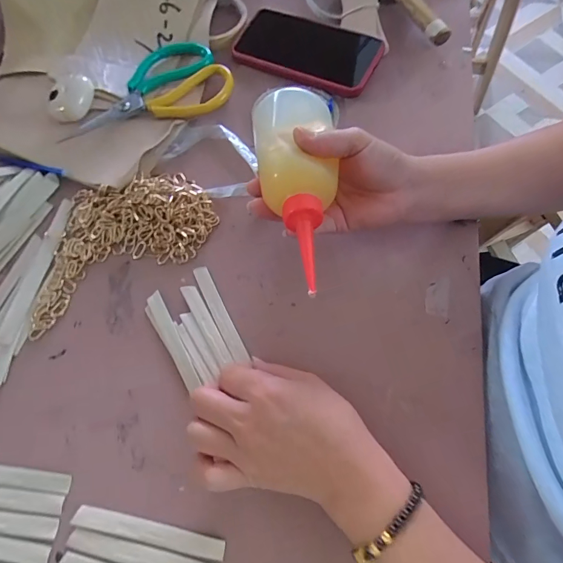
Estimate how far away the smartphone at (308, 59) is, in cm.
43.9
